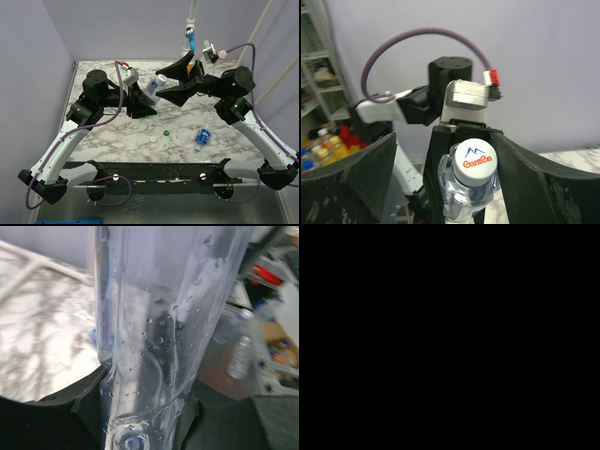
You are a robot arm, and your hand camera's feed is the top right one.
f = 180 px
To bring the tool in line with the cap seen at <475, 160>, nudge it right.
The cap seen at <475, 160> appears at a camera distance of 12.5 cm.
